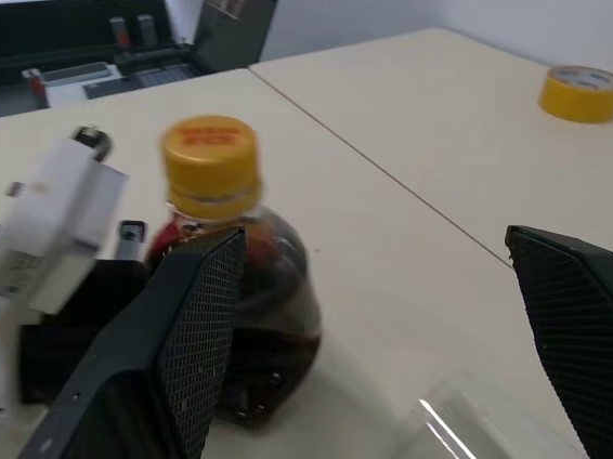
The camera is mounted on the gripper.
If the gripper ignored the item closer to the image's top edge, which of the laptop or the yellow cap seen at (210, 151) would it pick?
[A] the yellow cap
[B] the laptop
A
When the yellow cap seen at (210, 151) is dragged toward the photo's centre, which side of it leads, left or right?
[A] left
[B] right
B
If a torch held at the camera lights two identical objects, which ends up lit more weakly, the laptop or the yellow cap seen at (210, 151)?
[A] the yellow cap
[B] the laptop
B
